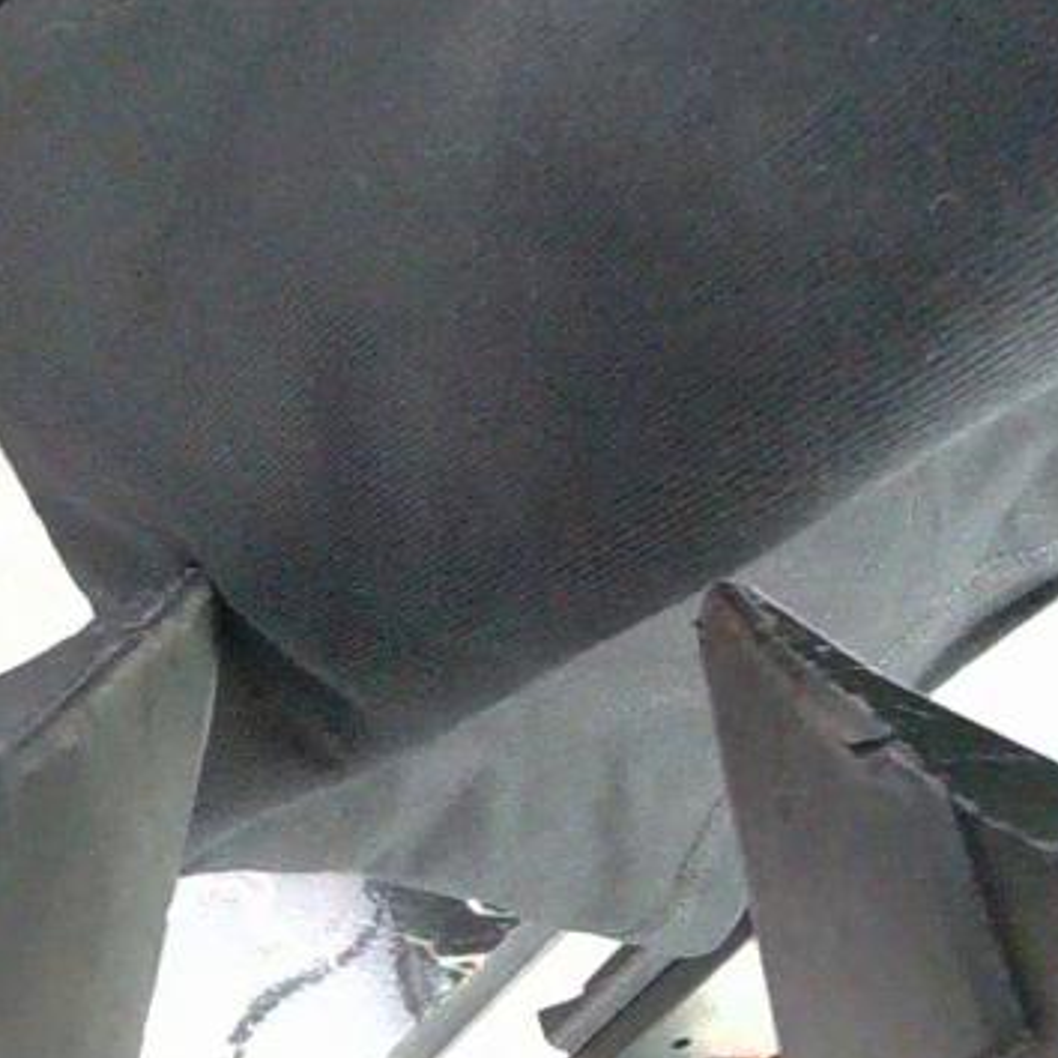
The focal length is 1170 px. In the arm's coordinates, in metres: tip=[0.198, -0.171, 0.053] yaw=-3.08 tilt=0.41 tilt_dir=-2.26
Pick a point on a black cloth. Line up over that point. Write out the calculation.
Black cloth: pixel (614, 171)
Spot straight below the gripper: (386, 437)
Gap right in the picture ≈ 0.010 m
Gap up in the picture ≈ 0.063 m
Picture right, in the arm's axes = (cos(yaw), sin(yaw)) = (cos(-3.08), sin(-3.08)) = (-0.998, -0.062)
Picture up, in the arm's axes = (-sin(yaw), cos(yaw)) = (0.062, -0.998)
Move = gap right × picture right + gap up × picture up = 0.010 × (-0.998, -0.062) + 0.063 × (0.062, -0.998) = (-0.006, -0.063) m
New position = tip + move = (0.198, -0.171) + (-0.006, -0.063) = (0.192, -0.234) m
Distance to move = √((-0.006)² + (-0.063)²) = 0.063 m
Lined up before moving (within 0.02 m)? 0.063 ≥ 0.02, so no
